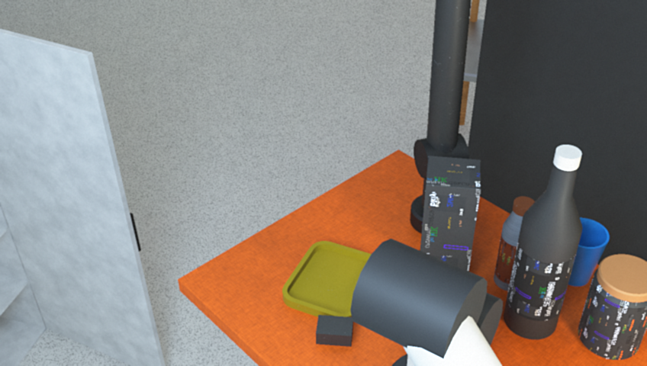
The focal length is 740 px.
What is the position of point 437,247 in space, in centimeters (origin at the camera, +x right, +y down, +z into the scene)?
(16.9, 9.6, 110.6)

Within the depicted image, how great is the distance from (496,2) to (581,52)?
0.630ft

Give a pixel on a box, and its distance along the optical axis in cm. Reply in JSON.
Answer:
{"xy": [451, 209], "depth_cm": 105.7}

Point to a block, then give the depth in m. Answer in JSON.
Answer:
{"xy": [334, 330], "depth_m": 1.044}

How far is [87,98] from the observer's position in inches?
59.61

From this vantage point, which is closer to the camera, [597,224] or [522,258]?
[522,258]

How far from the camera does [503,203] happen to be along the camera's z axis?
162.2cm

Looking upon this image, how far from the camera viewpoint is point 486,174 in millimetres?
1622

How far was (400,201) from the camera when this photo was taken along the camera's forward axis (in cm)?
129.9

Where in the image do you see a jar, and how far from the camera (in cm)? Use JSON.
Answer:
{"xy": [616, 308], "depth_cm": 96.3}

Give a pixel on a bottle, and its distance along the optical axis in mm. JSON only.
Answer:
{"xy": [545, 252], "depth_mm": 953}

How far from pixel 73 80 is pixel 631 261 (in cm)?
109.1

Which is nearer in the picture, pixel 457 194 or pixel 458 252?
pixel 457 194

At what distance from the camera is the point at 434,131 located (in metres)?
1.12

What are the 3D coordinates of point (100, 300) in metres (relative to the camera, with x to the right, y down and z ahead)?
(-0.591, 0.312, 1.974)

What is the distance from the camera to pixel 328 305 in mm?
1108

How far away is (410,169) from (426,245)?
289 mm

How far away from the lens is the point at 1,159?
1797 mm

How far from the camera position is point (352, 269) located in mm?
1166

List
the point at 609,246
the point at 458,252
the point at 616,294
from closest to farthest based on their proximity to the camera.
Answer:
1. the point at 616,294
2. the point at 458,252
3. the point at 609,246

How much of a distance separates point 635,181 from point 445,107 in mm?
472
